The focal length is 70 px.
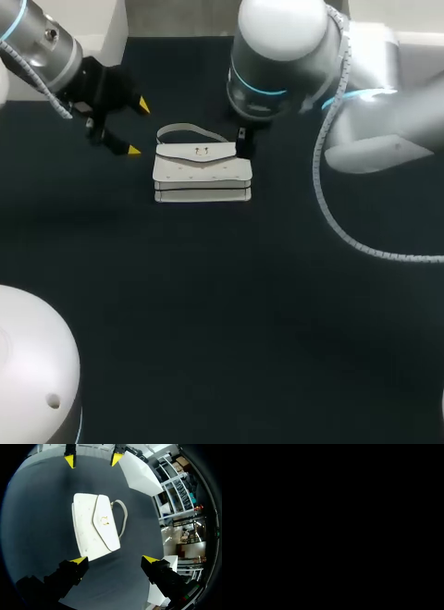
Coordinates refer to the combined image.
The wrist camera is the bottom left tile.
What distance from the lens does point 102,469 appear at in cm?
33.4

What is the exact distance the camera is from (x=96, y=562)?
0.807 feet

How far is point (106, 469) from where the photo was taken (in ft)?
1.144

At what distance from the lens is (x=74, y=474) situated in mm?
238

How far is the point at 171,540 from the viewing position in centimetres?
312.0

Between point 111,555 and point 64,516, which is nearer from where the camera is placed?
point 64,516

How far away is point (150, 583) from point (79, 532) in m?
0.572

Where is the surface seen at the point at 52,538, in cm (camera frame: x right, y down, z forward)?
(-20.4, 2.7, 17.6)

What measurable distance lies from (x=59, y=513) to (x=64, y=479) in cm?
16.7

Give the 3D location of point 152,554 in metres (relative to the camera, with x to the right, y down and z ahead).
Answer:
(0.264, 0.169, 0.443)

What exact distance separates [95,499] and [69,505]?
10.3 cm

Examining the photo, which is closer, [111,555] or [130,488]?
[111,555]

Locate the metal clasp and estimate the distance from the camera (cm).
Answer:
(103, 521), 22.0 cm

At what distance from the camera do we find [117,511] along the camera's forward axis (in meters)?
0.332

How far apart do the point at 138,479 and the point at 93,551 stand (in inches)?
17.56

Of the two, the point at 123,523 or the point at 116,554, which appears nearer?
the point at 116,554

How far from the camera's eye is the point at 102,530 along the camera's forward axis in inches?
8.36

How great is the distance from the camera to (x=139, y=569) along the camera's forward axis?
1.155 ft
